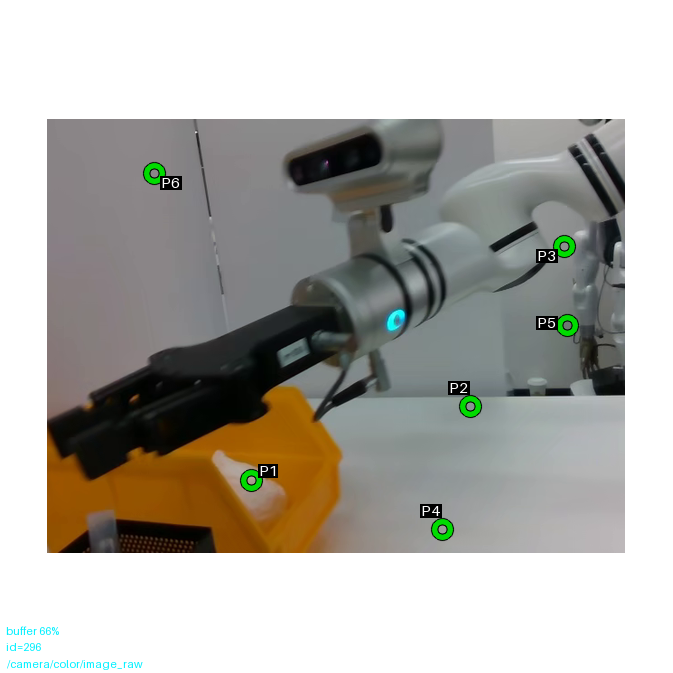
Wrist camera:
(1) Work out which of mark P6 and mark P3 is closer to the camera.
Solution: Between mark P6 and mark P3, the one closer to the camera is mark P6.
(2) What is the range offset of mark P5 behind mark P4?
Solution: From the camera, mark P5 is more distant than mark P4 by 1.796 m.
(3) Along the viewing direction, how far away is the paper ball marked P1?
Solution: From where the picture was taken, the paper ball marked P1 is about 0.447 m away.
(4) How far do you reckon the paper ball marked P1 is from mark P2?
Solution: Between the paper ball marked P1 and mark P2, the distance is 0.358 m.
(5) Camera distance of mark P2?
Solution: Measured from the camera, mark P2 is 0.708 m away.
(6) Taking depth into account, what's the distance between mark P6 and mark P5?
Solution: Mark P6 and mark P5 are 1.956 m apart.
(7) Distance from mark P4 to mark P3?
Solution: Taking depth into account, mark P3 and mark P4 are 2.004 m apart.
